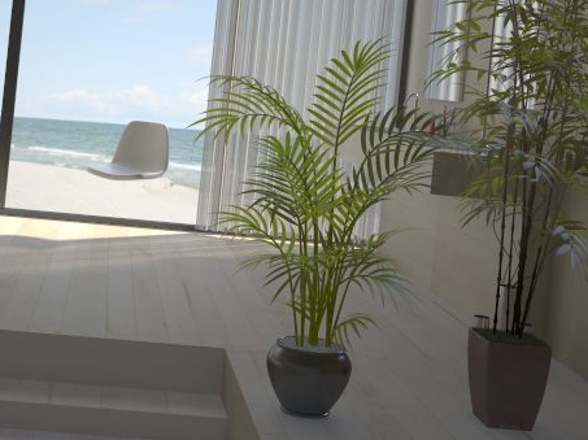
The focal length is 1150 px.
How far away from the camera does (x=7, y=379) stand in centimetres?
421

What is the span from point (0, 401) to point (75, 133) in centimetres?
1354

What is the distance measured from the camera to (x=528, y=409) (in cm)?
374

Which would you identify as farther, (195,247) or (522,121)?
(195,247)

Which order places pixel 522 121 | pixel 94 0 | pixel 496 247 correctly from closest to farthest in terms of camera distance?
pixel 522 121 → pixel 496 247 → pixel 94 0

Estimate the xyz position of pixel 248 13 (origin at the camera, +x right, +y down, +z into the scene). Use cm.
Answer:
(-27, -127, 704)

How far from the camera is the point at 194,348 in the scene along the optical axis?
432 centimetres

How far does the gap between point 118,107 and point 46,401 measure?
1354 cm

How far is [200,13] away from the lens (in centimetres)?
1715

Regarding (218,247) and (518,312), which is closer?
(518,312)

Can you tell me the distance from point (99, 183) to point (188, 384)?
13301 millimetres

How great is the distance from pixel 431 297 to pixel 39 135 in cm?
1214

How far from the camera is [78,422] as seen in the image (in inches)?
158

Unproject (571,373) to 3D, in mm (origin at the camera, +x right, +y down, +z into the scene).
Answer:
(1045, 565, 4635)

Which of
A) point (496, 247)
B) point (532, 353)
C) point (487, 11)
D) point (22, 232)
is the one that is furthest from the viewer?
point (22, 232)

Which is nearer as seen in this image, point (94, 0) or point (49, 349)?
point (49, 349)

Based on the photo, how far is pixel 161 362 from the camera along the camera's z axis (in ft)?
14.1

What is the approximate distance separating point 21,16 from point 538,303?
12.2 feet

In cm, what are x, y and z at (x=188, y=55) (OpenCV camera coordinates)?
(-158, -247, 1722)

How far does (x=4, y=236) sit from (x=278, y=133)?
6.10ft

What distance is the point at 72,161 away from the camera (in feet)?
56.5

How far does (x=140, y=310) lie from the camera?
481cm

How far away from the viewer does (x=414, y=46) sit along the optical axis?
7.22 m
